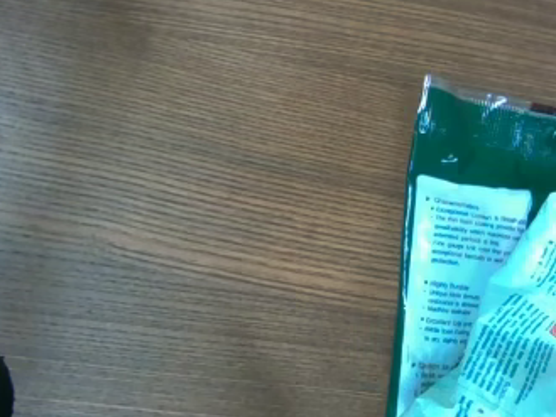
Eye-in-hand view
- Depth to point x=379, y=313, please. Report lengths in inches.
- 9.4 in
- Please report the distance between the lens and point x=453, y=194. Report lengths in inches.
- 9.3 in
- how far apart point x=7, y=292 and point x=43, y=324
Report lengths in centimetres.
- 1.9 cm
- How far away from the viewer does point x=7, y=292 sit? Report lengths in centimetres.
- 22.4 cm
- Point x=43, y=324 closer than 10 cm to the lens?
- no
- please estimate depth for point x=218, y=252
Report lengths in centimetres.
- 23.3 cm
